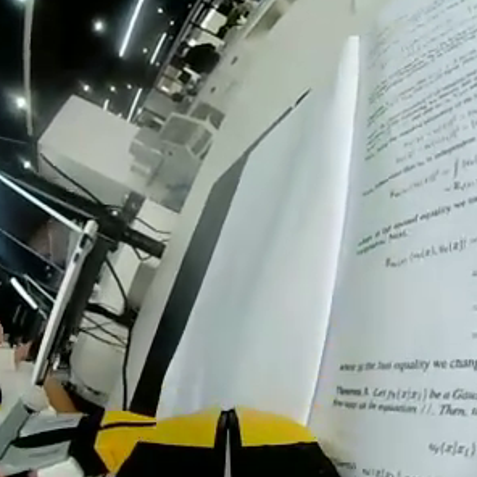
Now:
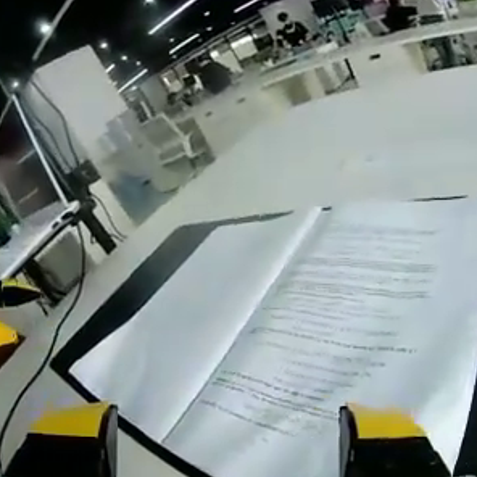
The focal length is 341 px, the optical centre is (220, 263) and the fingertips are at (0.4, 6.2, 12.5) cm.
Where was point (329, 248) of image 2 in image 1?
[405, 52]
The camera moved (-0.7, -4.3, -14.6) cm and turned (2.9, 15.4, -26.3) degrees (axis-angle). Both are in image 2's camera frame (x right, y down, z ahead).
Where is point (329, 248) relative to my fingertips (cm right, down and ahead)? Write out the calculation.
In image 1: (405, 52)
Lens distortion: too large to triangulate
Depth by eye ≈ 30.9 cm
Right of the camera ≈ 10.2 cm
Down from the camera ≈ -1.4 cm
From the fingertips = (right, down, depth) - fingertips = (10.2, -1.4, 30.9) - (0.4, 6.2, 12.5) = (9.8, -7.6, 18.4) cm
Would closing now pinch that exact spot? no
